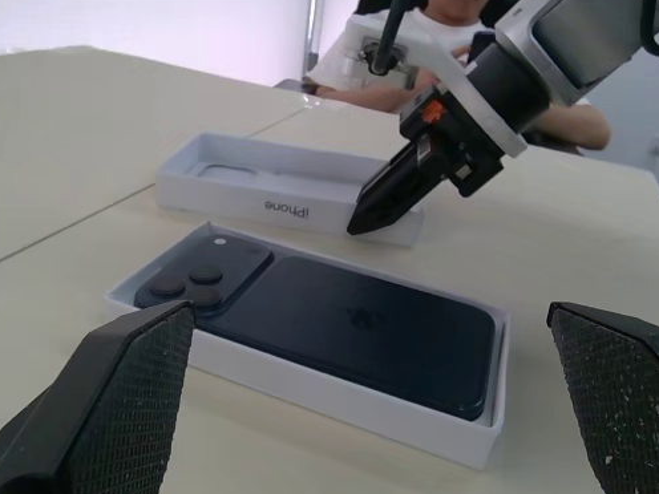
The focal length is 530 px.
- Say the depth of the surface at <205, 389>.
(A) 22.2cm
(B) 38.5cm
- (A) 22.2cm
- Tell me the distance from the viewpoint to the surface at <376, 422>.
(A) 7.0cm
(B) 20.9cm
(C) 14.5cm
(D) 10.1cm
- (B) 20.9cm
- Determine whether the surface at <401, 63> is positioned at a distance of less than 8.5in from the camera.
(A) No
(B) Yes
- (A) No
